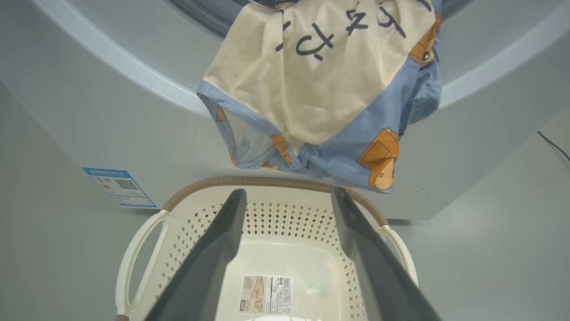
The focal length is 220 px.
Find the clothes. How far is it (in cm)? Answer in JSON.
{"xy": [311, 89], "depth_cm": 17.7}
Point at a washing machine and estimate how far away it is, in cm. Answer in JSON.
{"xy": [89, 112], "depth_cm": 22.5}
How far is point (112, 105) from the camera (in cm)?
21.7
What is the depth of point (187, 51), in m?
0.190
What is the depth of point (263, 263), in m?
0.373
